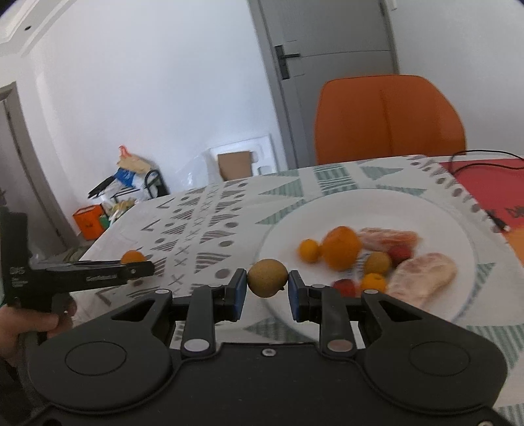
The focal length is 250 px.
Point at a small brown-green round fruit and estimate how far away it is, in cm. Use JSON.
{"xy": [268, 278], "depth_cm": 12.7}
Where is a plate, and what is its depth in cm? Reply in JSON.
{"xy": [458, 236], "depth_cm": 18.3}
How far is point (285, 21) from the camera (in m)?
1.177
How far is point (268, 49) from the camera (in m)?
1.296
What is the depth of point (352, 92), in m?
0.614
